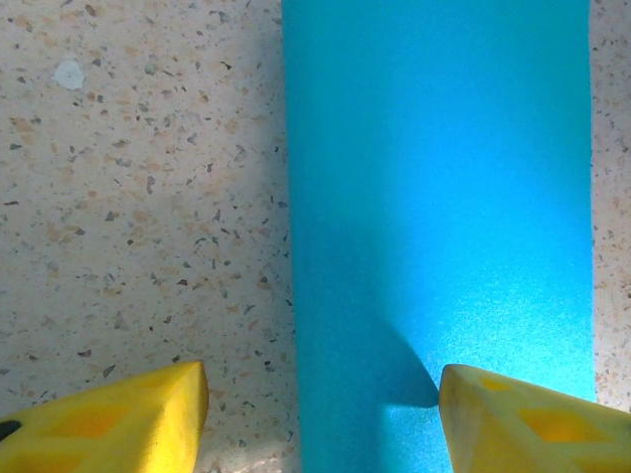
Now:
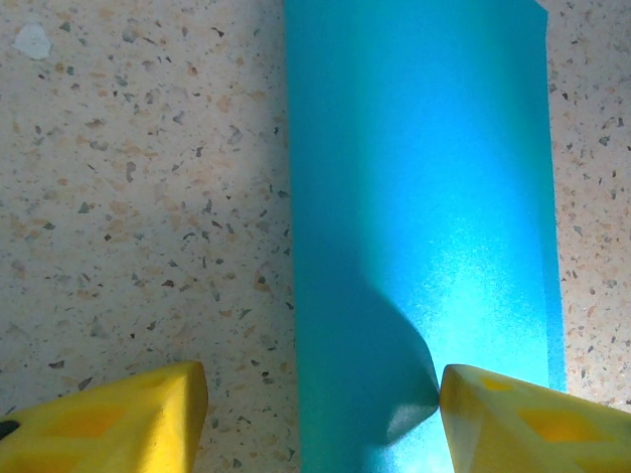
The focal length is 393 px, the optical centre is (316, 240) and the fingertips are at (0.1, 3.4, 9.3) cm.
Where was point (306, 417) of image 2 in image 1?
[304, 406]
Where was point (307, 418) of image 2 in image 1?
[305, 407]
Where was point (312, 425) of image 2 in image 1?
[310, 415]
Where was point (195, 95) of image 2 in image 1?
[206, 119]
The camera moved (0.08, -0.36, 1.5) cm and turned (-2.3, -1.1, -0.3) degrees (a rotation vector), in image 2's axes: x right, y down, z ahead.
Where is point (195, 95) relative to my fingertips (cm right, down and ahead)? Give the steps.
In image 1: (206, 119)
Lens distortion: small
Corrected for the turn = (206, 119) rotated by (2.3, 1.1, 0.3) degrees = (213, 102)
Shift in x = 213 - 195 = 18 px
Pixels from centre = 213 - 316 = -103 px
Depth = (focal length * move right - pixels from centre * move ahead) / shift = (393 * 0.08 - (-103) * 1.5) / 18 = (31.44 - (-154.5)) / 18 = 185.94 / 18 = 10.3 cm
Right of the camera = (x - centre x) * depth / focal length = (195 - 316) * 10.3 / 393 = -3.2 cm
Down from the camera = (y - centre y) * depth / focal length = (95 - 240) * 10.3 / 393 = -3.8 cm
Offset = (right, down, depth) - fingertips = (-3.2, -3.8, 10.3) - (0.1, 3.4, 9.3) = (-3.3, -7.2, 1.0) cm
Would closing now pinch that exact spot? no
